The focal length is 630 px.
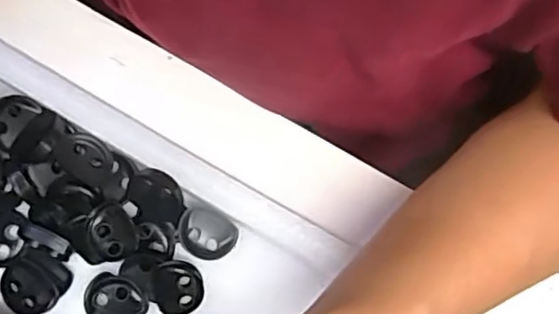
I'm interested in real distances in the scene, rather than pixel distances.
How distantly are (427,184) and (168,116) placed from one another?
186 mm

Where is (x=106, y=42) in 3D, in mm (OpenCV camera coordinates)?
(-120, -79, 443)

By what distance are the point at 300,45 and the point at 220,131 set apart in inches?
4.77

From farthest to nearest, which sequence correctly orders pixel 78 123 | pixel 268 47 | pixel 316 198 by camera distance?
pixel 316 198, pixel 78 123, pixel 268 47

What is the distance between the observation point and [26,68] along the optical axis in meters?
0.397

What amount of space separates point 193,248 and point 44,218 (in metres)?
0.089

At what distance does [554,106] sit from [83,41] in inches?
12.06

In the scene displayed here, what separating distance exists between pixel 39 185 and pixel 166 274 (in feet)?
0.316

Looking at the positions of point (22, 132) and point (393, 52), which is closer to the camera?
point (393, 52)

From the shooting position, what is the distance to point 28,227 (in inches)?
15.27

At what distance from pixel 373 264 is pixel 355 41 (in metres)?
0.111

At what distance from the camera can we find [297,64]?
1.174 feet

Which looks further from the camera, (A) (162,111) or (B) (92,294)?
(A) (162,111)

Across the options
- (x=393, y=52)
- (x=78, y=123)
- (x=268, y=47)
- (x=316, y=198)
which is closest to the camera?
(x=393, y=52)

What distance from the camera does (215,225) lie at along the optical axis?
15.44 inches

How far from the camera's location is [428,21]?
0.927 ft

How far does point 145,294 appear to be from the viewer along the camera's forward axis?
38.3 cm

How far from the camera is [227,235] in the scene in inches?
15.49

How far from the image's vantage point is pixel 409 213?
34.2 cm

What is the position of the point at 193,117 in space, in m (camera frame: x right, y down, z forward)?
(-0.059, -0.027, 0.439)

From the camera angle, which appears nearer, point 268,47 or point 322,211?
point 268,47

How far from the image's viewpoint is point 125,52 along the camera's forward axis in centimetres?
44.3

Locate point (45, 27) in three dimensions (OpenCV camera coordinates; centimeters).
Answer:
(-16.1, -9.0, 44.4)
